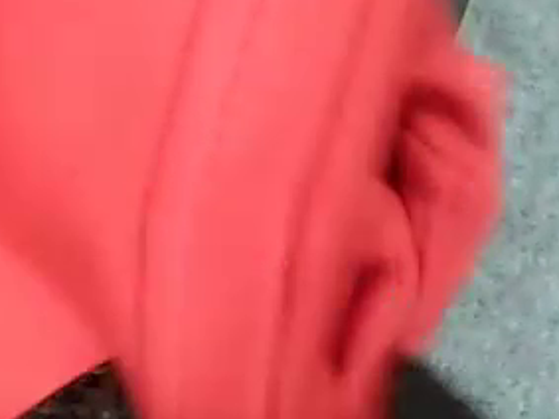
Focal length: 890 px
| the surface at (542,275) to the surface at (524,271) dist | 0.008 m |
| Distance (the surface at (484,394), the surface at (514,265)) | 0.043 m |
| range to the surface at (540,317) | 0.307 m |
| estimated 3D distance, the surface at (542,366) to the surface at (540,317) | 0.017 m |
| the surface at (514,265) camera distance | 0.302 m |
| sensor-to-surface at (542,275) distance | 0.307 m |
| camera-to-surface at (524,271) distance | 0.303 m |
